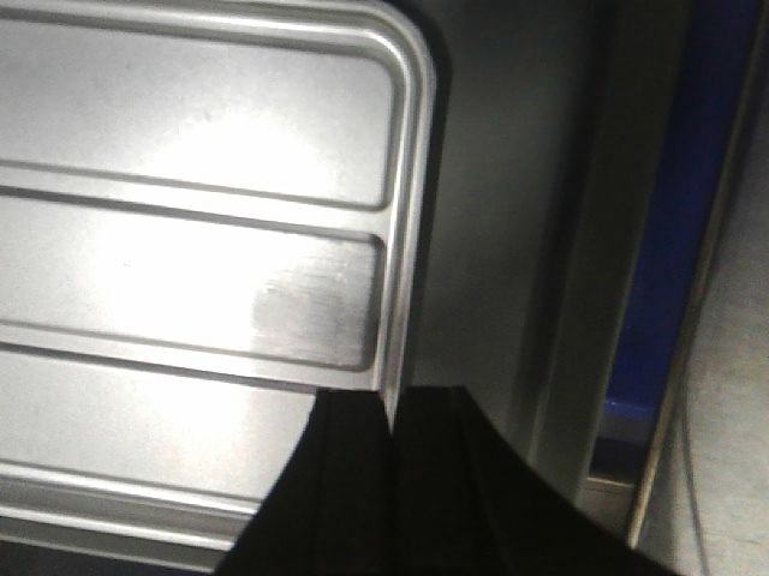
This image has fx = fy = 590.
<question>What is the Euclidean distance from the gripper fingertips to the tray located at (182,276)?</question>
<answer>73 millimeters.</answer>
